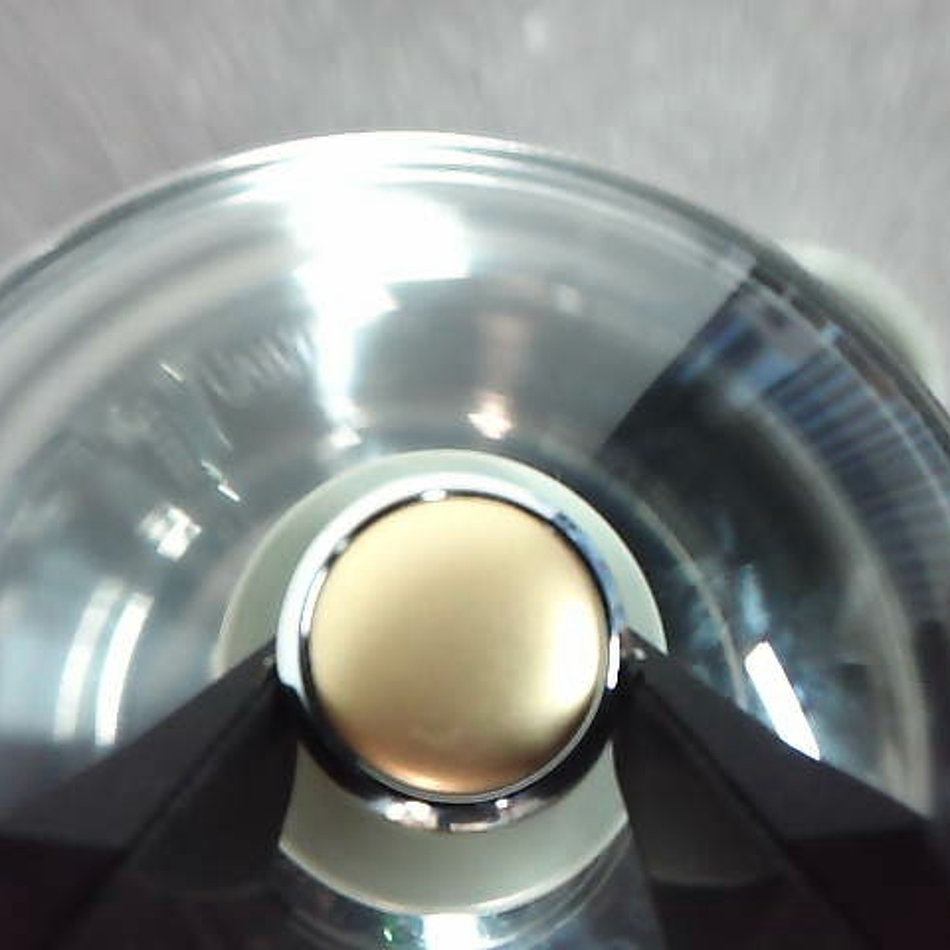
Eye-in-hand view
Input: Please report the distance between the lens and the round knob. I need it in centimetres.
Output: approximately 10.9 centimeters
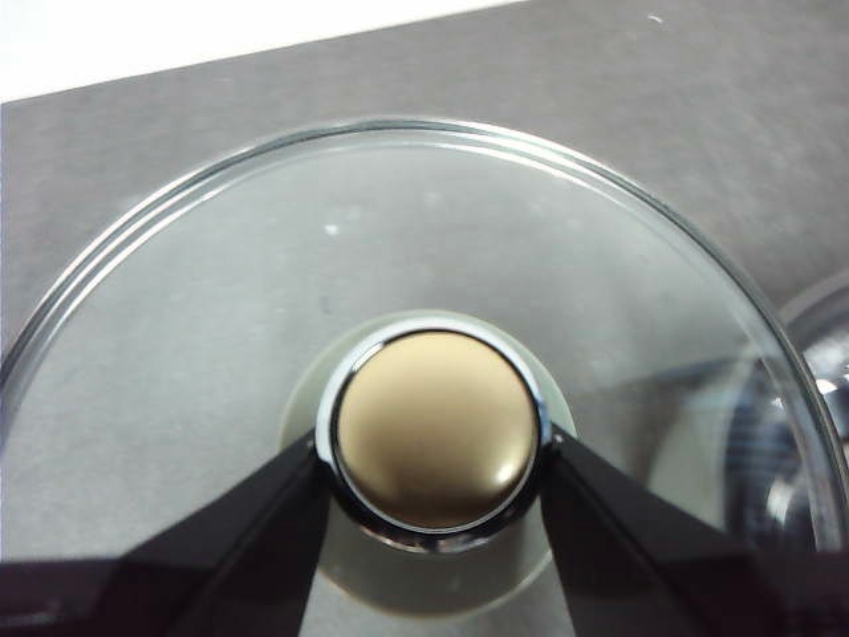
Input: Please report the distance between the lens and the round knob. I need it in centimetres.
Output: approximately 10.7 centimeters
